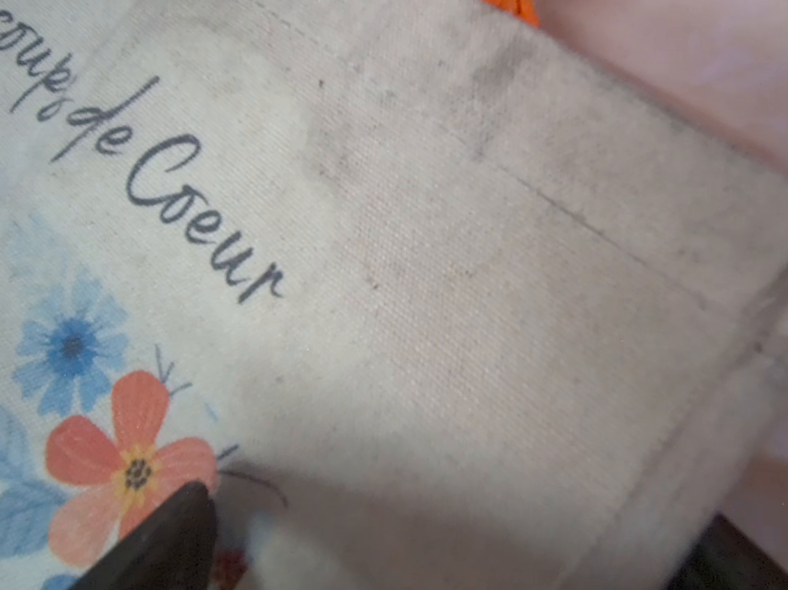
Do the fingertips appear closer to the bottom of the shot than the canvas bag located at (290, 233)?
yes
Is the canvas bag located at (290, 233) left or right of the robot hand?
left
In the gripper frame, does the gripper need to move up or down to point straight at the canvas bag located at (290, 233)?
up
